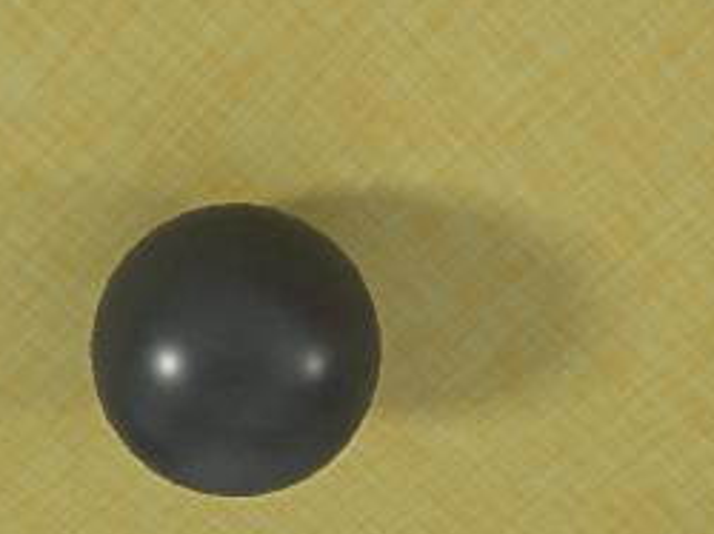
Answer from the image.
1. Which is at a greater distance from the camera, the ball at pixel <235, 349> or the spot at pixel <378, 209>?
The spot at pixel <378, 209> lies farther out.
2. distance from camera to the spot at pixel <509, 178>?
Close to 261mm.
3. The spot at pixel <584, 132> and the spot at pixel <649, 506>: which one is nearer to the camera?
The spot at pixel <584, 132> is closer to the camera.
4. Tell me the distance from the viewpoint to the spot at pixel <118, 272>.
The spot at pixel <118, 272> sits about 212mm away.
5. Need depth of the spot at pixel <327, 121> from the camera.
I'd say 245mm.
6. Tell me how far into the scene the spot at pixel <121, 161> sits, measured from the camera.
240mm.
